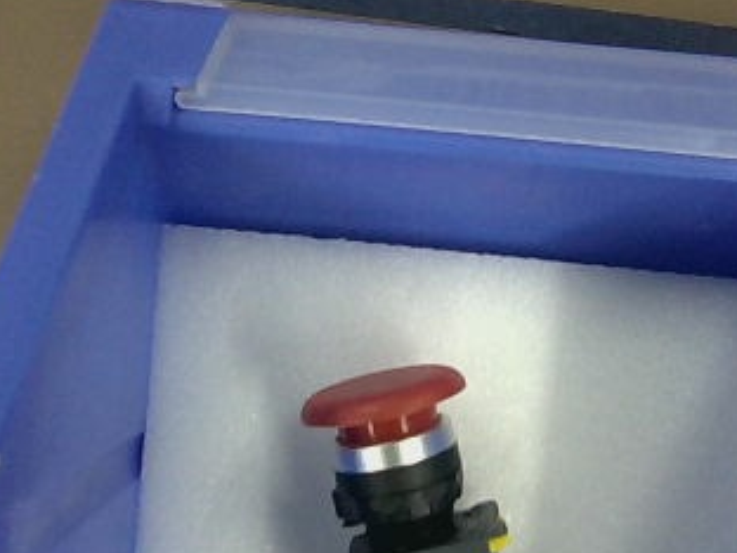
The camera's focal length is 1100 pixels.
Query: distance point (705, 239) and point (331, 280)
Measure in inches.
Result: Around 3.6 inches, point to point.
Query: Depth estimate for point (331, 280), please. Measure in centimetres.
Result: Estimated at 27.5 centimetres.
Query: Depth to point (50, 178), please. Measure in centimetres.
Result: Its depth is about 21.3 centimetres.
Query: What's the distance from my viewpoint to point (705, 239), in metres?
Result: Its depth is about 0.261 metres.
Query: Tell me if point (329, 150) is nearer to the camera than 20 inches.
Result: Yes.
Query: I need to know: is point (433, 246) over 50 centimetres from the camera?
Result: No.
